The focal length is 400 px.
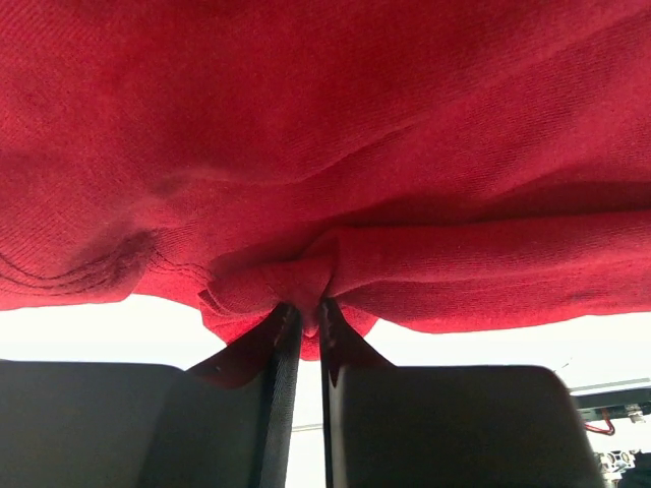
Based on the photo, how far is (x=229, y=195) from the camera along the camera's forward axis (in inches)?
4.07

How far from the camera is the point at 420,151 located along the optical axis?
0.098 metres

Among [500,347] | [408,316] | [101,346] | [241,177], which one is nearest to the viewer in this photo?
[241,177]

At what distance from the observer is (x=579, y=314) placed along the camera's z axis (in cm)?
15.2

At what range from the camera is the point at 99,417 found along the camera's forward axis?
31mm

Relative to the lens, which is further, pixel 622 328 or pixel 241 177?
pixel 622 328

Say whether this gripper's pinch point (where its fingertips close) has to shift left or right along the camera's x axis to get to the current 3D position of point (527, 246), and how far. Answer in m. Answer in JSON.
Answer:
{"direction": "right", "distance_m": 0.064}

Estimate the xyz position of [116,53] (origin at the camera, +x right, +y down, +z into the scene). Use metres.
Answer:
(-0.036, -0.034, 0.069)

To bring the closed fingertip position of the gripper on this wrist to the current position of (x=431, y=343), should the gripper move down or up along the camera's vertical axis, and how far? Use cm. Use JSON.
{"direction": "down", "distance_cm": 3.5}

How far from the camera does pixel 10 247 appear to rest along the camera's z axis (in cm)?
9.1

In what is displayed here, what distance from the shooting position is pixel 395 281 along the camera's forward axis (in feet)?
0.444

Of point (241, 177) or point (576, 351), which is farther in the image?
point (576, 351)

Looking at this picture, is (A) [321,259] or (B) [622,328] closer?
(A) [321,259]

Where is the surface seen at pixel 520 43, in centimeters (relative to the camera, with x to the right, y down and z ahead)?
(3.5, -3.7, 7.2)

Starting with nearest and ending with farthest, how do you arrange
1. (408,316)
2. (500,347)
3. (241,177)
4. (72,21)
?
(72,21) < (241,177) < (408,316) < (500,347)

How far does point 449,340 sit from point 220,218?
150 mm

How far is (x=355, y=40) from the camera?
70mm

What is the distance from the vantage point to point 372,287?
135mm

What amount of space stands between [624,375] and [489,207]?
26.4cm

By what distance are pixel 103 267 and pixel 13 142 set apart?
0.040m

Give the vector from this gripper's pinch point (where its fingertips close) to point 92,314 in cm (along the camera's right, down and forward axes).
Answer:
(-9.3, 1.2, 1.8)

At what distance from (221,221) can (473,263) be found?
7.3cm

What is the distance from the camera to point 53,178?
8.4cm

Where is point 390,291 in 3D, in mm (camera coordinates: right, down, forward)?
(22, 15, 137)

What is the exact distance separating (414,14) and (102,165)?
0.223ft

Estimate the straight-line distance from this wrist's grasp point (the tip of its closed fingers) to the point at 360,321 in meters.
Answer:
0.022
